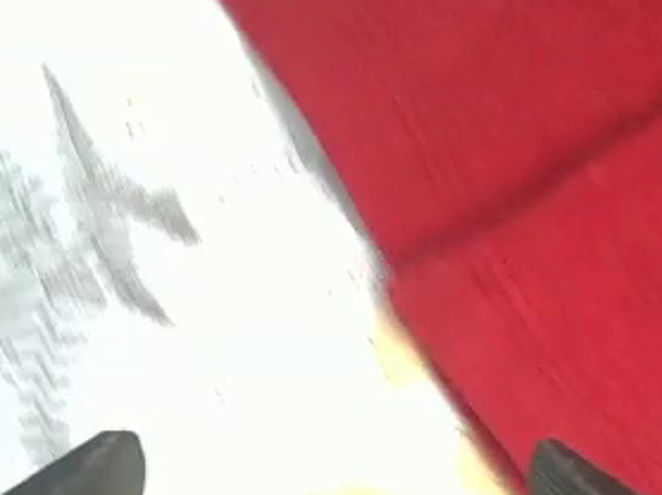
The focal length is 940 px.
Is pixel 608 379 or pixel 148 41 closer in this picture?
pixel 148 41

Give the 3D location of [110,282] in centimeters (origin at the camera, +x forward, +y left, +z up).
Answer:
(20.0, 4.7, -0.8)

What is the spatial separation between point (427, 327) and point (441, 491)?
0.04 m

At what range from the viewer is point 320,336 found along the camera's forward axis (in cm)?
20.7

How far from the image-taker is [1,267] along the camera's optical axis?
197 millimetres

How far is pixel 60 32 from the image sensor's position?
7.46 inches

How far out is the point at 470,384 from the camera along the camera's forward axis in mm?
211

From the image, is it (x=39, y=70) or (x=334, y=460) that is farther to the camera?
(x=334, y=460)

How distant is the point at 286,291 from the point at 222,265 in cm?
1.5

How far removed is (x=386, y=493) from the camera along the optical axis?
0.22m

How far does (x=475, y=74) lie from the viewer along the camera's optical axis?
19.8cm

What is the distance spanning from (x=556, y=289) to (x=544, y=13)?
59 mm

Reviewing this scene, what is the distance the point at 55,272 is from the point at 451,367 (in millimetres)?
89

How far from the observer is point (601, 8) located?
0.20 metres

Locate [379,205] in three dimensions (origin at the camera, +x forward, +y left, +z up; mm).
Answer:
(201, -10, 8)

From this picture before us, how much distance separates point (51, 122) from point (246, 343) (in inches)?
2.41

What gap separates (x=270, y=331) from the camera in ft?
0.67

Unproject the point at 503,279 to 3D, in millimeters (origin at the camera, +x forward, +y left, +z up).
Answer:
(207, -38, -7)

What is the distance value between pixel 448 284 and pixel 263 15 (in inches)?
2.70

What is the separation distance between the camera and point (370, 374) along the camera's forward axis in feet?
0.69
